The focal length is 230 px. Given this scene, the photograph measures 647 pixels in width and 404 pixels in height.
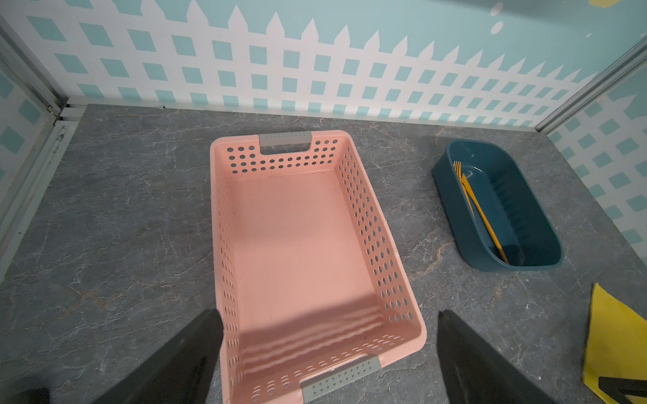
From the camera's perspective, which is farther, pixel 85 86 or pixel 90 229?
pixel 85 86

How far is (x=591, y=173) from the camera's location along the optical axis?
2.026 feet

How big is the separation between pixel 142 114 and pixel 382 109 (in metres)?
0.50

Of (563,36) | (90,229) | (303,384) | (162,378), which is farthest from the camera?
(563,36)

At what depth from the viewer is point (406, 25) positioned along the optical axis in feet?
1.36

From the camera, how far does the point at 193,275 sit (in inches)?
11.91

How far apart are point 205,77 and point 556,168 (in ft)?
2.86

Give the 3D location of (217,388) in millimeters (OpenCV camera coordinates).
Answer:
(-126, 204, 255)

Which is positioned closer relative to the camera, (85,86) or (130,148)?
(130,148)

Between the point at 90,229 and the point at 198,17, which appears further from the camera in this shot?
the point at 198,17

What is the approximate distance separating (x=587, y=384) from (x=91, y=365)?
0.67 m

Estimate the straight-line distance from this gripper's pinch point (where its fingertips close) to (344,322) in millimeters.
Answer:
247

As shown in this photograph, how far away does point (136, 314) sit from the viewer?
0.889ft

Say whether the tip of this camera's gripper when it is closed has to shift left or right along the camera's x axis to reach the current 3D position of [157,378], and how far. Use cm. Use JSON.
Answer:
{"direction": "left", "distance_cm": 5.0}

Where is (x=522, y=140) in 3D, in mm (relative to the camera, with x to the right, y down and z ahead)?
(541, -140, 628)

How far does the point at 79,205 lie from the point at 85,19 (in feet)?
0.85

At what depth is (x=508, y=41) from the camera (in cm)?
46.8

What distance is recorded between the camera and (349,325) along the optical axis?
311mm

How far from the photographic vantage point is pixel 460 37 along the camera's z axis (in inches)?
17.57

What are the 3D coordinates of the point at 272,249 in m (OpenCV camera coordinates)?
(-0.083, 0.076, 0.339)

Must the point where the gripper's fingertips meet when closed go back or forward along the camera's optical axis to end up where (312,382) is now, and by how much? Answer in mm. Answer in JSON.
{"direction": "forward", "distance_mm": 115}

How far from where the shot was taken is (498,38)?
0.46 m

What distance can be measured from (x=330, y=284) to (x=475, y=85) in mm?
558

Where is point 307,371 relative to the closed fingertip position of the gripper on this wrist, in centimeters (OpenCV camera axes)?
(-2.2, 13.3, 15.7)

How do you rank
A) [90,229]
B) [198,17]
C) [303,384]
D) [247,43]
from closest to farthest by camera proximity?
[303,384] < [90,229] < [198,17] < [247,43]

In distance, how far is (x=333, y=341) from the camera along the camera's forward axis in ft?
0.98

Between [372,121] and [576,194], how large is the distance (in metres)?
0.55
